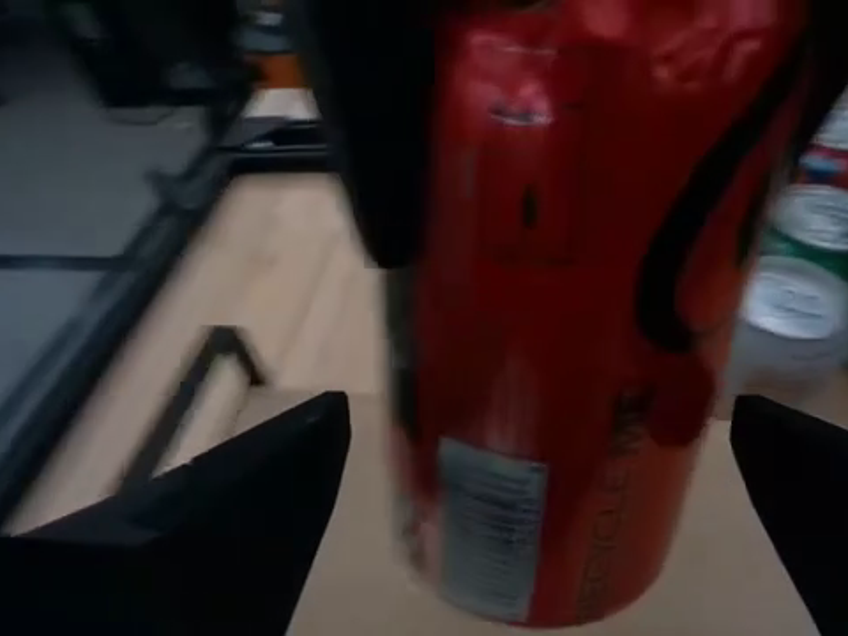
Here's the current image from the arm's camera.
Prompt: Estimate the camera's range to the red can at (x=610, y=142).
Response: Approx. 2.7 in

Prompt: The red can at (x=610, y=142): lateral and vertical shift needed to align the TCP?
Response: 0.2 in to the right, 2.1 in up

